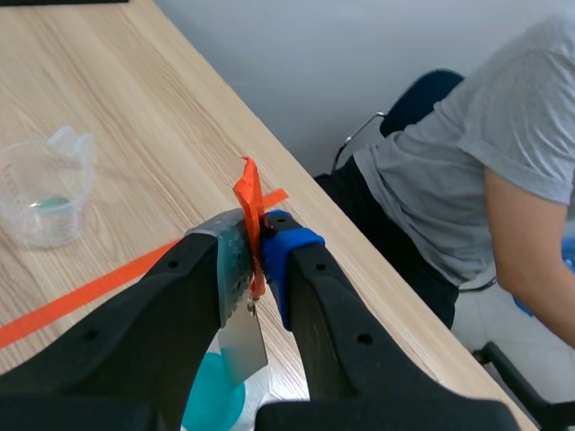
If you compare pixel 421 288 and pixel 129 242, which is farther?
pixel 421 288

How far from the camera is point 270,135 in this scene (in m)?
0.62

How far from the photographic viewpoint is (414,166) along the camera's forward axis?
0.74 m

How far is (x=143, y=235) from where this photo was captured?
0.45 m

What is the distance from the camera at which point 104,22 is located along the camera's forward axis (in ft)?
2.08

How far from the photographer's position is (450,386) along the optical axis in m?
0.48

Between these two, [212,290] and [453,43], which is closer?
[212,290]

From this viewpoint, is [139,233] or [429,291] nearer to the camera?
[139,233]

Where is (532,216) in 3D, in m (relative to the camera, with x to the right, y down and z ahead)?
(0.367, 0.001, 0.536)

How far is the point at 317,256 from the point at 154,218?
412mm

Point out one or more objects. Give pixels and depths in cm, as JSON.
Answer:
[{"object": "orange tag", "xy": [249, 201], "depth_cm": 11.6}]

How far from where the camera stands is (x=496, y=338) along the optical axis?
145.5 centimetres

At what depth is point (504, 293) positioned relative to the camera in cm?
159.9

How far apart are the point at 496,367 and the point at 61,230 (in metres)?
1.44

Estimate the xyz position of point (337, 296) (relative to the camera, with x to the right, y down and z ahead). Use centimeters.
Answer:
(1.1, 1.7, 7.8)

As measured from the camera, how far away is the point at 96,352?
61 millimetres

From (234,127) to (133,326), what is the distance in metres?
0.56

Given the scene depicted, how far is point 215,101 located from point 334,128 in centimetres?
53.8
